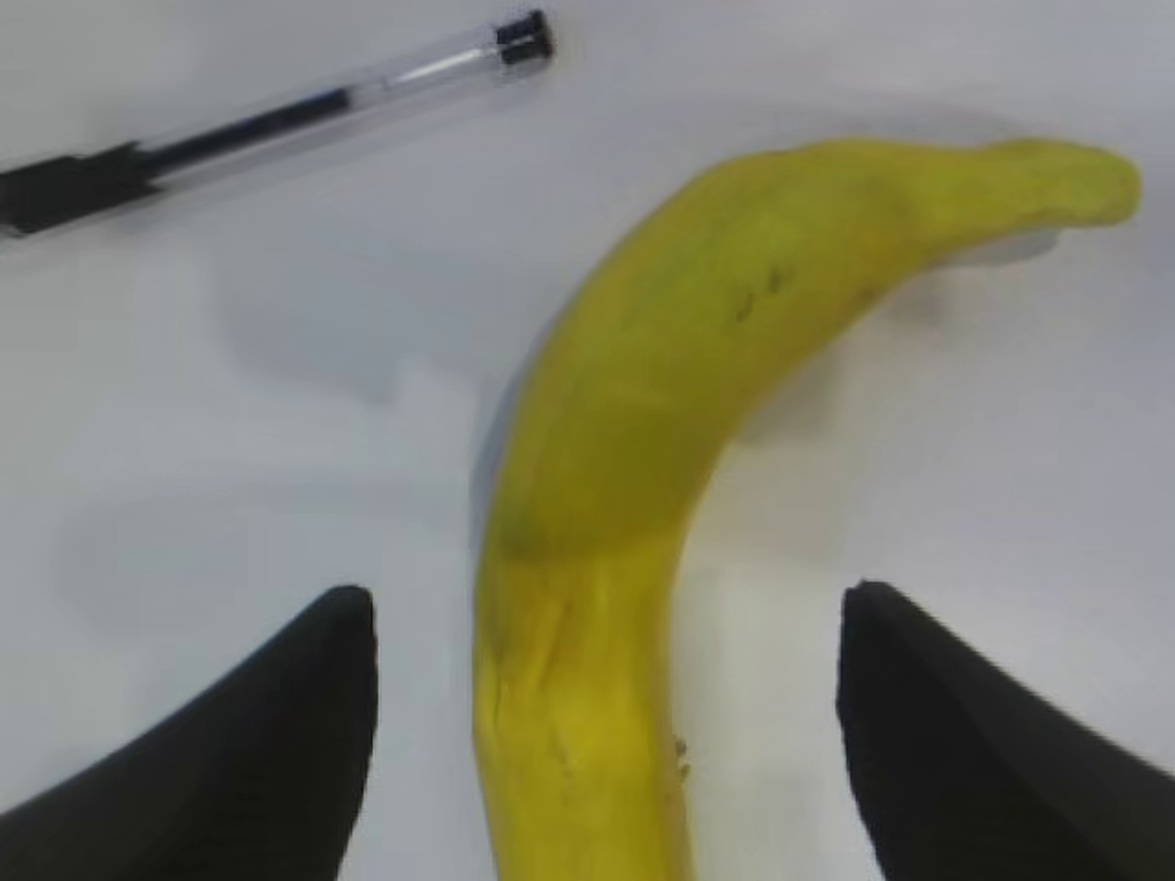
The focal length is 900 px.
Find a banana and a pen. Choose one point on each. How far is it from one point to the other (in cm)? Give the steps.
Banana: at (641, 443), depth ≈ 13.7 cm
Pen: at (274, 118), depth ≈ 17.5 cm
Difference across the image ≈ 9.2 cm
Depth difference = 17.5 − 13.7 = 3.8 cm
Total distance = √(difference across the image² + depth difference²) = √(9.2² + 3.8²) = 10.0 cm
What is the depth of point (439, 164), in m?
0.172
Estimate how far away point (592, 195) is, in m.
0.167
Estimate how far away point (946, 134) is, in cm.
15.6
